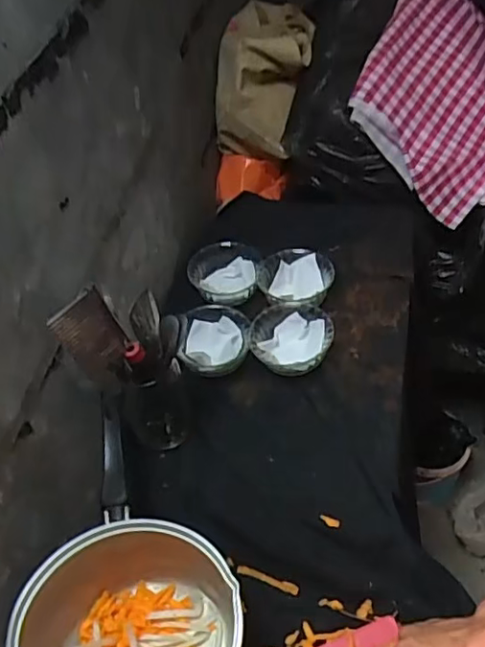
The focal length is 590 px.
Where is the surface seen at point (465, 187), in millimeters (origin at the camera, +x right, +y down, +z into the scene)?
(375, -223, 991)

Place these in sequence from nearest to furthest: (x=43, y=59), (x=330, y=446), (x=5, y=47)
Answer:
(x=5, y=47) < (x=43, y=59) < (x=330, y=446)

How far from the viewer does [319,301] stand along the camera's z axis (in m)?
0.813

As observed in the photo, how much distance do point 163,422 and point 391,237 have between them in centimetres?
55.2

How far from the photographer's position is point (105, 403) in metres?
0.615

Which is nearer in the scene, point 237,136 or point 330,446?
point 330,446

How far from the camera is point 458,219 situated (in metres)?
0.975

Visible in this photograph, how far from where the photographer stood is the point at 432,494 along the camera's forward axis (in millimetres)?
1308

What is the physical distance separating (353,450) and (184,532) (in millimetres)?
250

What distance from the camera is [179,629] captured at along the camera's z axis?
0.558 meters

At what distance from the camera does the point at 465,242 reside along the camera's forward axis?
3.316 ft

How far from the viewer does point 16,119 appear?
0.522 m

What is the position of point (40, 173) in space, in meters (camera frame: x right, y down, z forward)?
(-0.178, -0.129, 0.562)

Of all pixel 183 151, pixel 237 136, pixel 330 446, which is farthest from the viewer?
pixel 237 136

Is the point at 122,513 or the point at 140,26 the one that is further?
the point at 140,26

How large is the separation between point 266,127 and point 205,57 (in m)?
0.161

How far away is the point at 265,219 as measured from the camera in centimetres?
104.5

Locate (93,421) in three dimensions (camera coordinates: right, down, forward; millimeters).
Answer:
(-163, 111, 652)

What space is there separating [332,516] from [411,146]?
623 millimetres

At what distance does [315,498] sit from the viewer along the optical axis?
2.161 feet

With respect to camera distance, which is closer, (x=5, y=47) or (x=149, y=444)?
(x=5, y=47)

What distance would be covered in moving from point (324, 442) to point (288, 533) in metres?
0.122

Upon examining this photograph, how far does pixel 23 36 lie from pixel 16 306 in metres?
0.215
